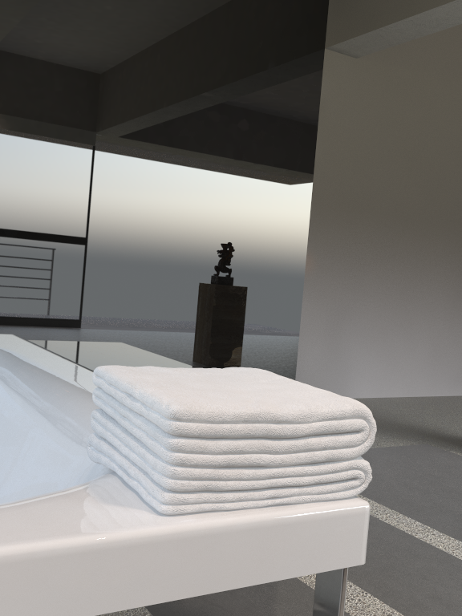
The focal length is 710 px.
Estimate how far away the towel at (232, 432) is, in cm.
101.3
